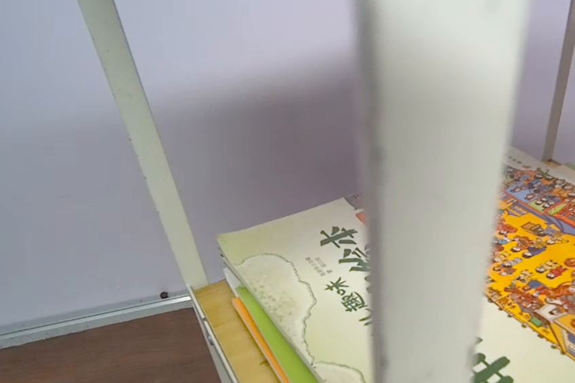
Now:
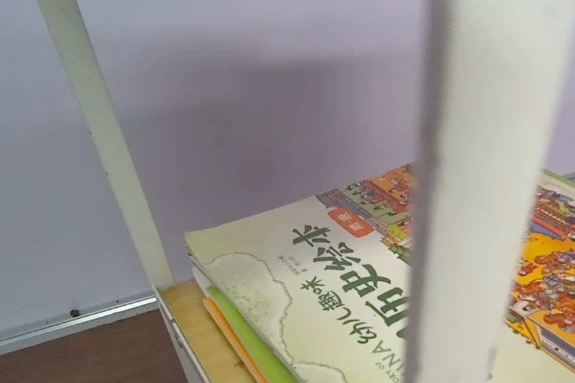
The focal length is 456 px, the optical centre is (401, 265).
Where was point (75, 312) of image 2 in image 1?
[164, 294]
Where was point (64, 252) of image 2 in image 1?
[155, 240]
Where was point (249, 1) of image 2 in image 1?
[328, 10]
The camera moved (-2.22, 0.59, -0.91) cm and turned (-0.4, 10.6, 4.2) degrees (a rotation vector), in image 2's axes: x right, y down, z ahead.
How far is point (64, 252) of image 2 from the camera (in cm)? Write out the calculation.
Same point in image 1: (155, 240)
Lens distortion: small
Corrected for the turn = (155, 240) rotated by (0.4, -10.6, -4.2) degrees = (31, 257)
Parallax in x = 31 - 64 = -33 px
Pixels from centre = 31 - 401 = -370 px
Depth = (focal length × move right - pixels from centre × move ahead) / parallax = (456 × (-2.22) - (-370) × (-0.91)) / (-33) = (-1012.32 - 336.7) / (-33) = -1349.02 / (-33) = 40.9 cm
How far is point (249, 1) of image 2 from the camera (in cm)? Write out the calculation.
Same point in image 1: (328, 10)
Lens distortion: small, but non-square pixels can throw off triangulation
Depth by eye ≈ 38.9 cm
